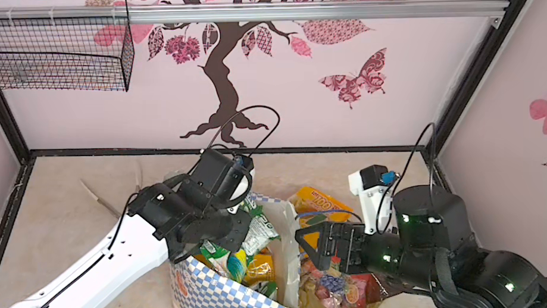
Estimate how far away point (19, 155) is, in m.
1.242
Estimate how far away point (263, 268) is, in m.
0.929
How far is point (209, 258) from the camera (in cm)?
74.6
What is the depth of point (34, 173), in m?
1.209
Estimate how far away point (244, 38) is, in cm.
102.4
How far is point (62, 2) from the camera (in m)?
0.944
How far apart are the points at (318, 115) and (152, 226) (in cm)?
75.2
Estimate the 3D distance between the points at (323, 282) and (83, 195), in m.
0.638
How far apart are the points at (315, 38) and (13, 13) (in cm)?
67.8
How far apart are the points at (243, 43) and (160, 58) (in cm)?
20.6
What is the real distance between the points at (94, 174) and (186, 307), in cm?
54.1
